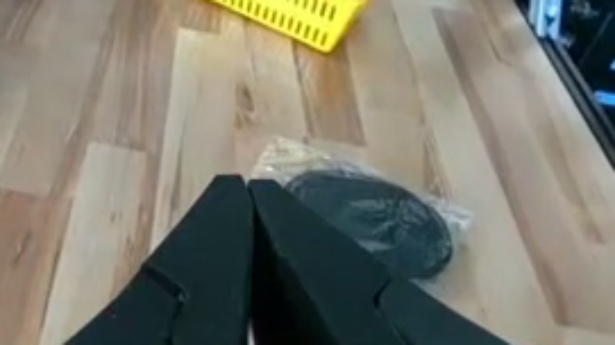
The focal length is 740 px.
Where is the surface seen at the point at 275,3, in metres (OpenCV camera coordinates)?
(-0.025, -0.128, 0.550)

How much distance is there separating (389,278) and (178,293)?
0.070 feet

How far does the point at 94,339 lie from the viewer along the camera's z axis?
0.061m

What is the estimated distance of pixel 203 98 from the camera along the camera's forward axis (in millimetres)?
486

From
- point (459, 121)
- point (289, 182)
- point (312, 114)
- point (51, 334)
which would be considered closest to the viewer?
point (51, 334)

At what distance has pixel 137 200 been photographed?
15.79 inches

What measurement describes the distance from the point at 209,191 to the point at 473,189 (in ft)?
1.352

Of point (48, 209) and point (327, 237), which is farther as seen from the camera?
point (48, 209)

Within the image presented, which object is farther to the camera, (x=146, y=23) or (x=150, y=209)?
(x=146, y=23)

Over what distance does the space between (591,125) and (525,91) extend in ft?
0.171

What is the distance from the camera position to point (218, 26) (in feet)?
1.823

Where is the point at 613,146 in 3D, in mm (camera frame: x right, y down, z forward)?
(219, -21, 580)

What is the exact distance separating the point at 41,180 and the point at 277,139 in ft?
0.506

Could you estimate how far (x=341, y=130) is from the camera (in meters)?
0.501

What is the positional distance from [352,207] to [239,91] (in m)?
0.124

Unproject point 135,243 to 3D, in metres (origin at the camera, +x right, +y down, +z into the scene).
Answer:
(-0.090, 0.037, 0.380)

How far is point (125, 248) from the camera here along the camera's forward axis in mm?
375

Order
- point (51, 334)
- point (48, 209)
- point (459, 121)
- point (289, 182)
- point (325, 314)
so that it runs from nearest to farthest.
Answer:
point (325, 314)
point (51, 334)
point (48, 209)
point (289, 182)
point (459, 121)

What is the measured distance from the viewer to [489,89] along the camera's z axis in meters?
0.596

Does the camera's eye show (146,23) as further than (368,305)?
Yes

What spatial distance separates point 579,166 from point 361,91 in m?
0.157

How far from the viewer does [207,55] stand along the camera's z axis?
52.3 centimetres

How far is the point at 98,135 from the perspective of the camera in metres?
0.430
